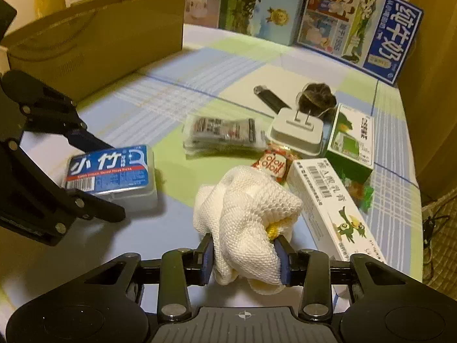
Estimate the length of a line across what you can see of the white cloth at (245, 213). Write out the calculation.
Physical span ≈ 6.7 cm
Opposite edges: (231, 282), (256, 167)
Apparent span = √((256 − 231)² + (282 − 167)²) = 118 px
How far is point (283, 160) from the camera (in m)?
0.23
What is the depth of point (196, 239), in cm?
18.5
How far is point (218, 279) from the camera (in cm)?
12.5
